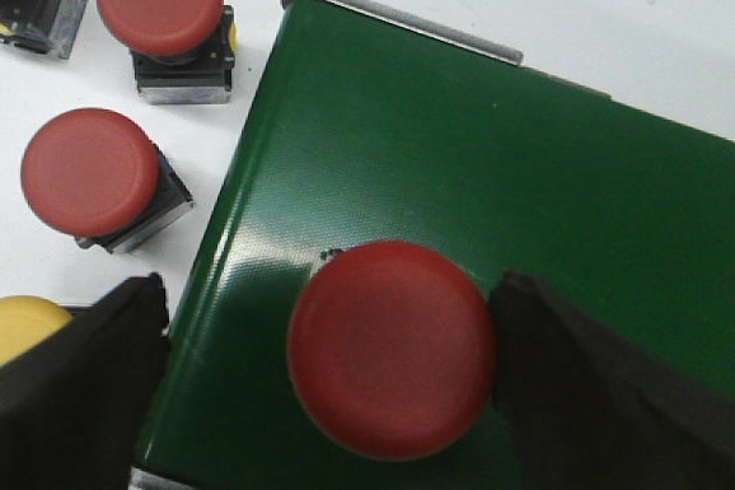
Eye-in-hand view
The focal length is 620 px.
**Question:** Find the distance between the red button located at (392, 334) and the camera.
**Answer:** 11.4 centimetres

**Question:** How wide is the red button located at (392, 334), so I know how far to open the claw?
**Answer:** 3.8 centimetres

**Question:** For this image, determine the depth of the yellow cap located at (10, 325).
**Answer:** 17.2 centimetres

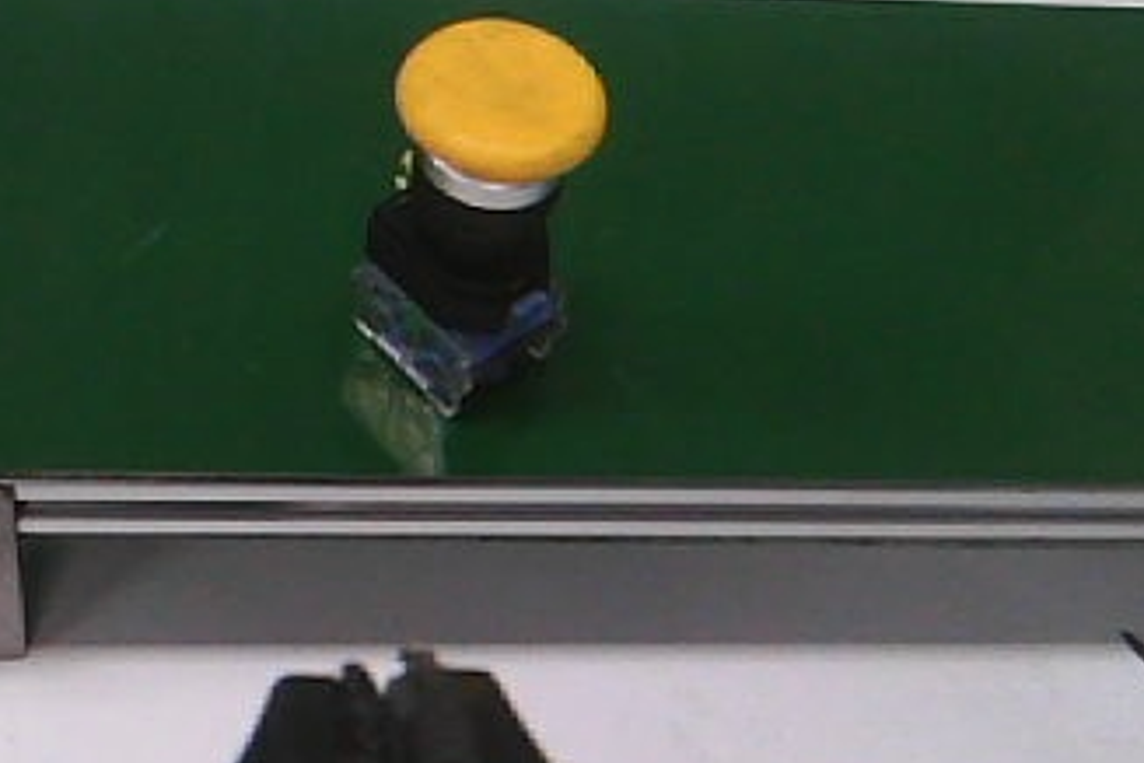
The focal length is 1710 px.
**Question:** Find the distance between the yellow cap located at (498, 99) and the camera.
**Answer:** 30.8 centimetres

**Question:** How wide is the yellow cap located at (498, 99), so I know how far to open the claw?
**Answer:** 3.8 centimetres

